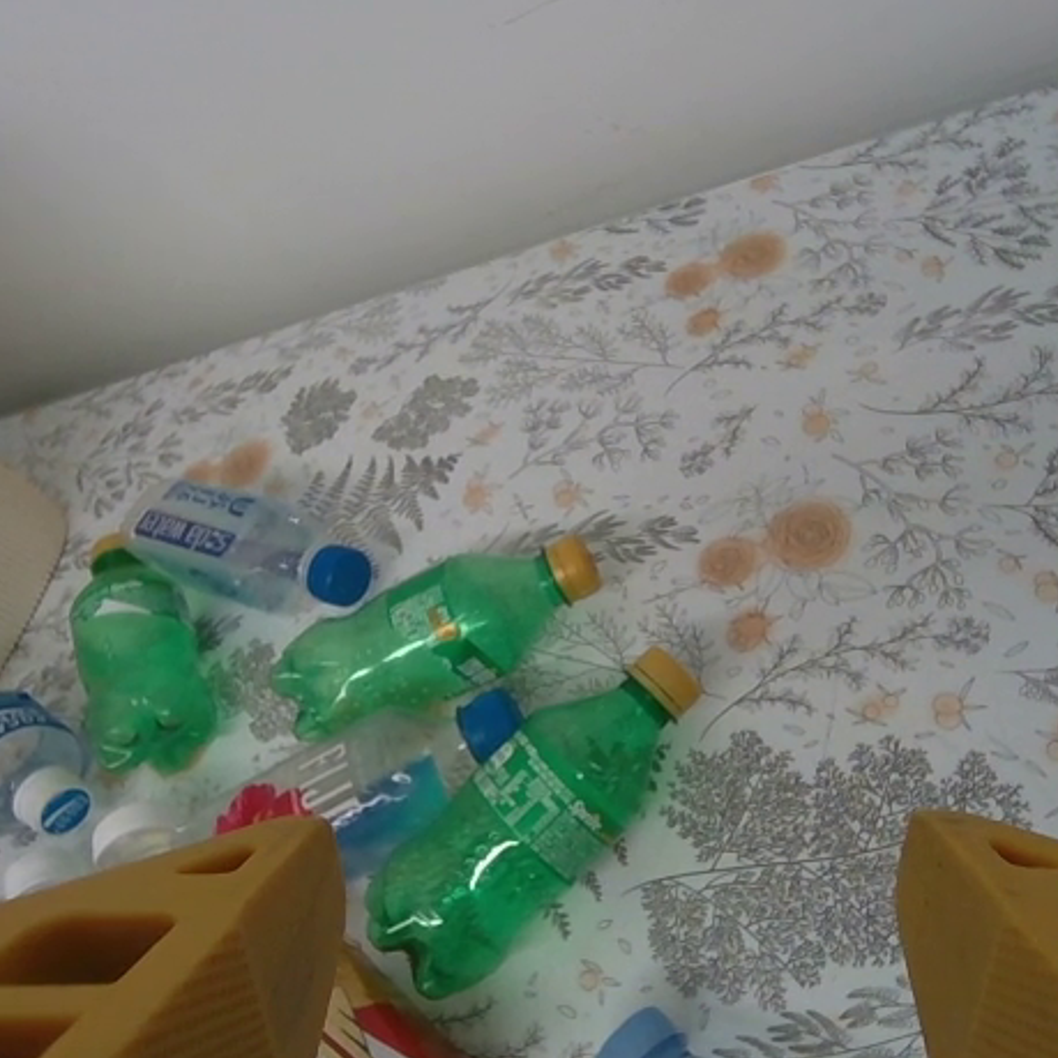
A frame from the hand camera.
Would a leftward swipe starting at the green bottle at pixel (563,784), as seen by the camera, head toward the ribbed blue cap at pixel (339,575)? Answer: Yes.
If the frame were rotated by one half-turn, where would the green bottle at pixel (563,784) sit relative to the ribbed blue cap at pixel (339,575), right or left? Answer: Left.
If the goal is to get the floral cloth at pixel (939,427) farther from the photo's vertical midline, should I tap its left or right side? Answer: Left.
